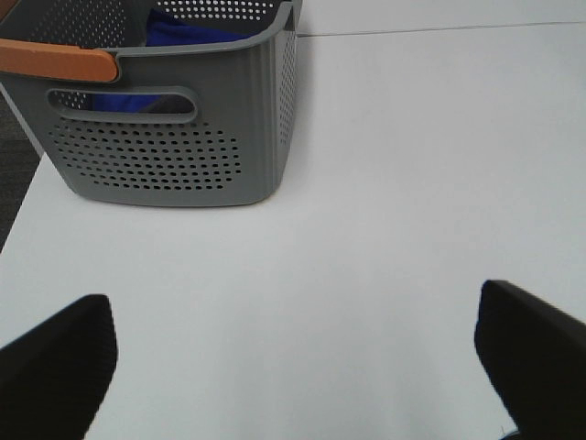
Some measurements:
Which is nearer to us in this shot, the point at (323, 60) or the point at (234, 42)?
the point at (234, 42)
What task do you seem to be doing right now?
Unclear, perhaps handling the basket or its contents
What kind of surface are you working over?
A plain white tabletop
Camera distance of the orange handle at (55, 60)?
0.331 m
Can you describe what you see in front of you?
A grey plastic basket with small holes in its sides and an orange handle stands at the upper left, with something dark blue inside it. The white surface around it is mostly empty. The dark tips of my gripper show at the lower left and lower right.
dist the orange handle at (55, 60) to the point at (175, 377)?
0.256 m
